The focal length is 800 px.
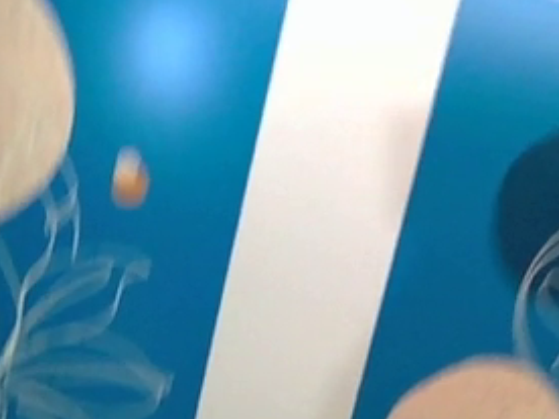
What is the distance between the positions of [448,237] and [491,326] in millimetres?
84

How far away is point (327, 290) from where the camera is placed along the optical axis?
62.8 cm

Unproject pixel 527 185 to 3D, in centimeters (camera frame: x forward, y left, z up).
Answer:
(60.9, -19.5, 1.9)

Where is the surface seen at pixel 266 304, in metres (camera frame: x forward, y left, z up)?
(0.630, 0.009, -0.074)

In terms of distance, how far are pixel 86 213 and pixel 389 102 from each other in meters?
0.242

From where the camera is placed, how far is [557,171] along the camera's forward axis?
0.606 m

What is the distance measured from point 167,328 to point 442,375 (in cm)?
22.4

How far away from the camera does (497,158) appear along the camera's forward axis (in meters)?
0.605

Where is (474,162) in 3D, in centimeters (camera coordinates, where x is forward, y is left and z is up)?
(60.6, -15.2, 3.6)

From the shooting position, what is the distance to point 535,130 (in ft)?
1.969

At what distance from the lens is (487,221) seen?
61.5 centimetres

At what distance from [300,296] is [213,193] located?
0.345ft

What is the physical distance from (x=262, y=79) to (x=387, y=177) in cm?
12.0

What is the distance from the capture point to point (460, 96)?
0.595 m

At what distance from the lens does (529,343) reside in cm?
63.6

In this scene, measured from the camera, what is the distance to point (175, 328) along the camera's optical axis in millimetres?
635

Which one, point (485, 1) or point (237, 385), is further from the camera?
point (237, 385)

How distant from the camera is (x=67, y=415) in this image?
651 millimetres

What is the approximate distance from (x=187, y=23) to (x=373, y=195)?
0.187 m
